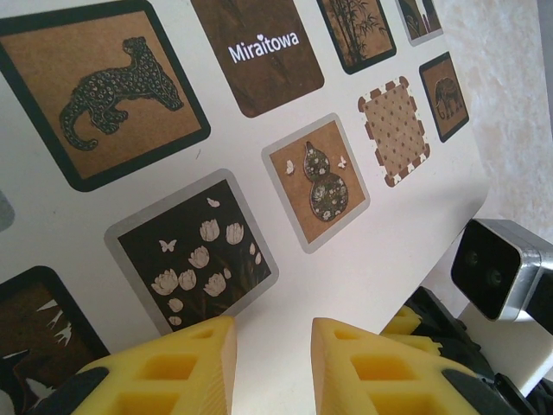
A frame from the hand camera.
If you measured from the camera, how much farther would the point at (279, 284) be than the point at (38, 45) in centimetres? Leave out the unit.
3.5

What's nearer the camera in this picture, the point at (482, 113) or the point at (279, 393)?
point at (279, 393)

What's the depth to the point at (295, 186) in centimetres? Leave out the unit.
11.3

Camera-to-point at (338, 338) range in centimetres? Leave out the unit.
7.8

